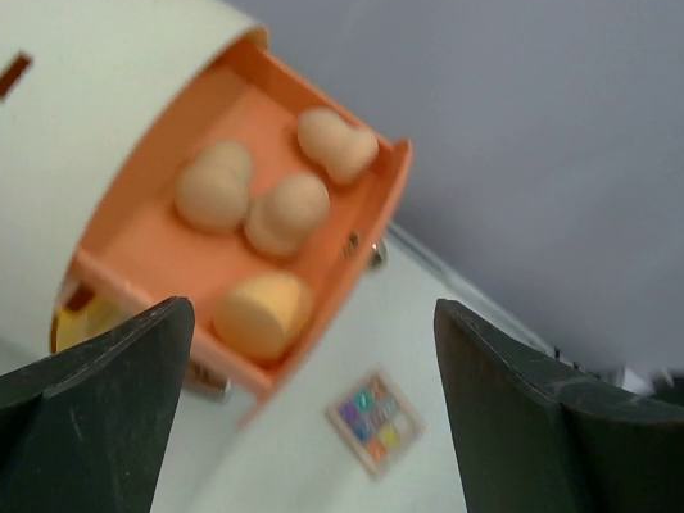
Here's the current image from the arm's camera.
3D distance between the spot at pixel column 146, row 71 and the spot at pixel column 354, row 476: 0.353 meters.
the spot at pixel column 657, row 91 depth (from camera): 0.423 meters.
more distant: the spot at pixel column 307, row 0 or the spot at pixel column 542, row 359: The spot at pixel column 307, row 0.
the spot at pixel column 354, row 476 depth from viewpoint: 0.425 meters.
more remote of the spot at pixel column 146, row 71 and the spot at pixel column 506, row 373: The spot at pixel column 146, row 71.
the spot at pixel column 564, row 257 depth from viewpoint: 0.566 meters.
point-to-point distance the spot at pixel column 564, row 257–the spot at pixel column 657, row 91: 0.200 meters.
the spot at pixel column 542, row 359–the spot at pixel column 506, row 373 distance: 0.012 meters.
